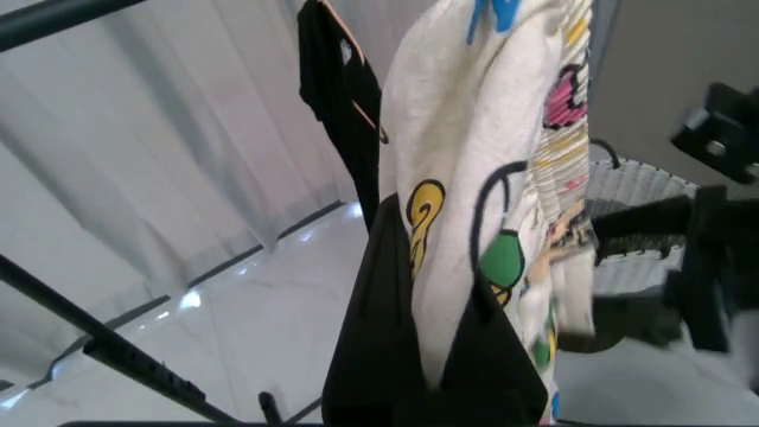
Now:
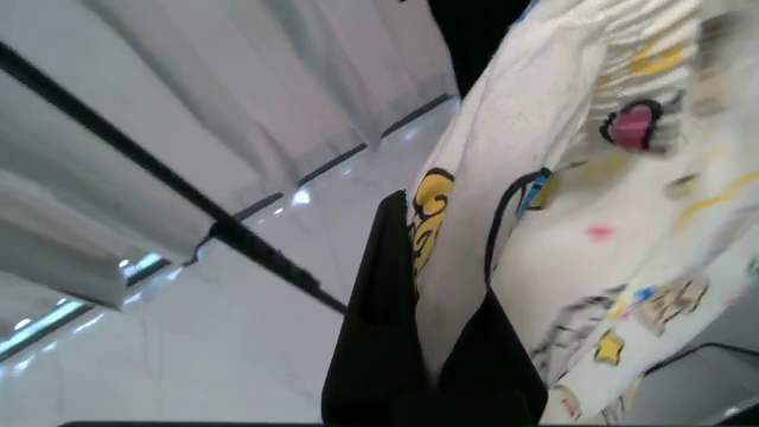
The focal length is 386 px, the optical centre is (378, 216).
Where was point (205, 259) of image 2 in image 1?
[62, 377]
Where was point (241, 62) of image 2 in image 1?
[135, 166]
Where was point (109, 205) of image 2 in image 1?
out of view
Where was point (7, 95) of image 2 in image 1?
out of view
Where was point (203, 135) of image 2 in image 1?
[82, 236]
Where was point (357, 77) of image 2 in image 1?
[255, 184]
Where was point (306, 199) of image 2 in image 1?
[197, 302]
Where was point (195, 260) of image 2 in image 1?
[47, 380]
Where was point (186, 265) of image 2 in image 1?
[34, 386]
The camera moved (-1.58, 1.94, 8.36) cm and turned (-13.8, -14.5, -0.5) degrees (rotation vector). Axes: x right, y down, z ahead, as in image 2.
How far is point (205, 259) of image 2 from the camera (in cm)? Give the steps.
Same point in image 1: (62, 377)
Lens distortion: small
Without the rotation = (62, 377) rotated by (13.8, 14.5, 0.5) degrees = (212, 259)
Shift in x = 212 − 205 = 7 px, too small to triangulate
Depth by eye ≈ 164.7 cm
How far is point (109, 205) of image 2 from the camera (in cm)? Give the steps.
Same point in image 1: out of view, so can't triangulate
Depth by eye ≈ 135.6 cm
